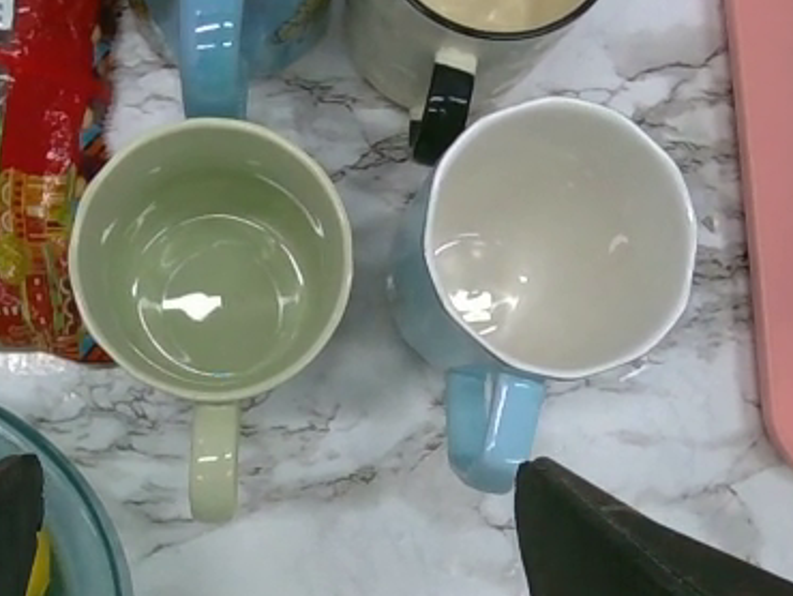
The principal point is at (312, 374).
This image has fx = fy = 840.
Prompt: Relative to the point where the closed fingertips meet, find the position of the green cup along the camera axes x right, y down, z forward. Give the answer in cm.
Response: (-3.6, -6.9, 19.5)

